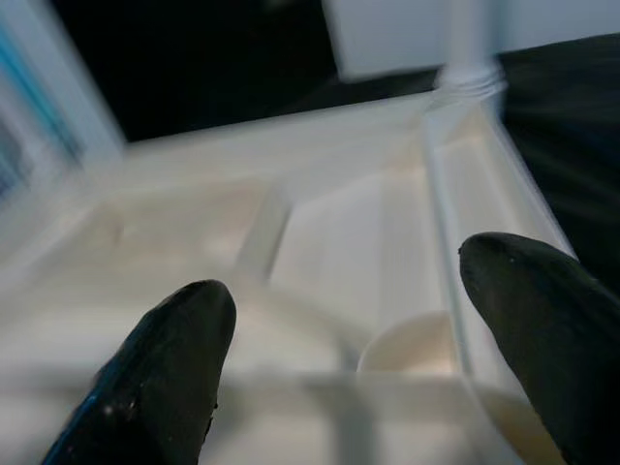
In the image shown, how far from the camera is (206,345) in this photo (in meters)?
0.085

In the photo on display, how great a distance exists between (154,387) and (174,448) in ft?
0.038

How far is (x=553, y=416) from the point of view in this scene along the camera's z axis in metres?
0.069

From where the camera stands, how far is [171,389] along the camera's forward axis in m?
0.069

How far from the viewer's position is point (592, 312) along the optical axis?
6.3 cm

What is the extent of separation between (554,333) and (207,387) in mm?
68

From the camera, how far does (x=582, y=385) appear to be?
0.061 m

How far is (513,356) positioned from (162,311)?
2.83 inches

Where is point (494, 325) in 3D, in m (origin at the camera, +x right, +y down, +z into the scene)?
(0.042, 0.022, 0.088)

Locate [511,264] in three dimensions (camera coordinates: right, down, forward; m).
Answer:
(0.042, 0.008, 0.081)

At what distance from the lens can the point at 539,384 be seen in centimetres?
7.1

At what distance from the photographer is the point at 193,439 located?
7.3 cm

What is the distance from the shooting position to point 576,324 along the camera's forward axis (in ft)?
0.208

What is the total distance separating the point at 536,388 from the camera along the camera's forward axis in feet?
0.238

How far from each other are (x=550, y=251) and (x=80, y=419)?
0.291 ft

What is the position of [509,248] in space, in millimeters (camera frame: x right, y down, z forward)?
(43, 4, 83)

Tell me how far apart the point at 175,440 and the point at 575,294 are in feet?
0.240
